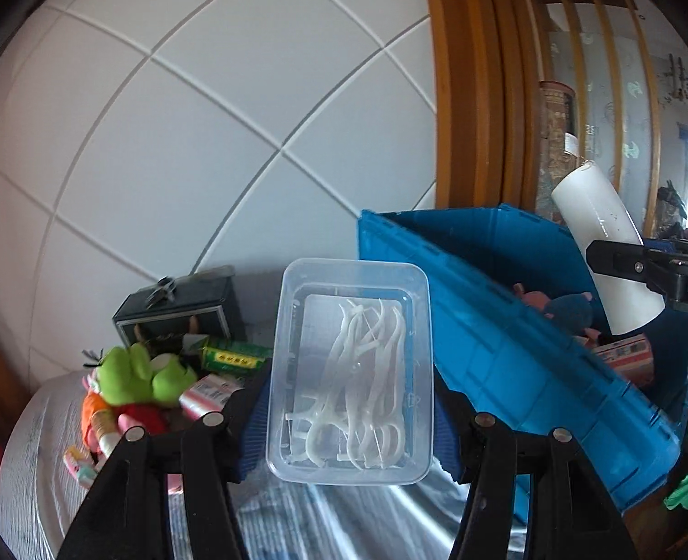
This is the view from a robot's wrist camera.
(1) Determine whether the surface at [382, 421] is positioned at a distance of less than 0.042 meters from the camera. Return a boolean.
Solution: false
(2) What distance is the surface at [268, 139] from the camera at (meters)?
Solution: It's 0.561 meters away.
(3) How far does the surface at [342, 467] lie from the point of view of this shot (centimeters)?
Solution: Maybe 9.2 centimeters.
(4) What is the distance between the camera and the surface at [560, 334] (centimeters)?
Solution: Depth: 16.8 centimeters.
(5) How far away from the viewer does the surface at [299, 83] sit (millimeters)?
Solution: Maybe 530 millimeters.
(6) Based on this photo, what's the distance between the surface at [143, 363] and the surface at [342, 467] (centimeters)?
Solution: Around 43.7 centimeters, point to point.
